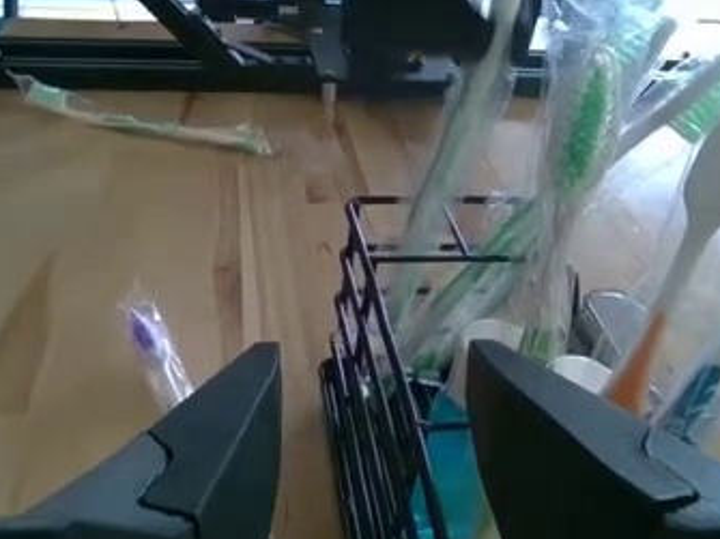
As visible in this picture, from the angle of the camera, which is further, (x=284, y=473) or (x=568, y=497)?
(x=284, y=473)

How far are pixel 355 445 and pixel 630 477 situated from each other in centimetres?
19.9

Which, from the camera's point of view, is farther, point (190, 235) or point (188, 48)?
point (188, 48)

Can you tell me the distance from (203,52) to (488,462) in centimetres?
52.7

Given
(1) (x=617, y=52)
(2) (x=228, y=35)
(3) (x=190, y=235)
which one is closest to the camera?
(1) (x=617, y=52)

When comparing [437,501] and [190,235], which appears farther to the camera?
[190,235]

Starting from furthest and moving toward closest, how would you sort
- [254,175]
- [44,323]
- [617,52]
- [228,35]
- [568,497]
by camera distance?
[228,35] → [254,175] → [44,323] → [617,52] → [568,497]

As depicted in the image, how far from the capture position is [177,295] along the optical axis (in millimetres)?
360

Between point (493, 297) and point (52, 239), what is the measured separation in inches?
10.57

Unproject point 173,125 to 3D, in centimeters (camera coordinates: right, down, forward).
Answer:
(-14.1, -10.8, 51.2)

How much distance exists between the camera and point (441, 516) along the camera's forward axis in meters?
0.15

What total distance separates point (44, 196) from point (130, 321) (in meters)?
0.14

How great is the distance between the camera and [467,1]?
0.21 metres

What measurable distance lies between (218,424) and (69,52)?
1.924ft

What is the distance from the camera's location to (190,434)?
7.2 cm

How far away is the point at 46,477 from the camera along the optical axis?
26.5cm

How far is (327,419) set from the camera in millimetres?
302

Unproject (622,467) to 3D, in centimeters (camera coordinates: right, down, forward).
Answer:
(2.5, 1.9, 6.7)

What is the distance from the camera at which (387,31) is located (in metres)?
0.23

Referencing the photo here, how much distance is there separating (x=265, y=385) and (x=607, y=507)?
0.134 ft

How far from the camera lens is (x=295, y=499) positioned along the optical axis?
272mm

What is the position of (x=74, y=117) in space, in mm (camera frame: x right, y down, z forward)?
(-216, -115, 508)

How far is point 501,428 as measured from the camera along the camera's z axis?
0.301 feet
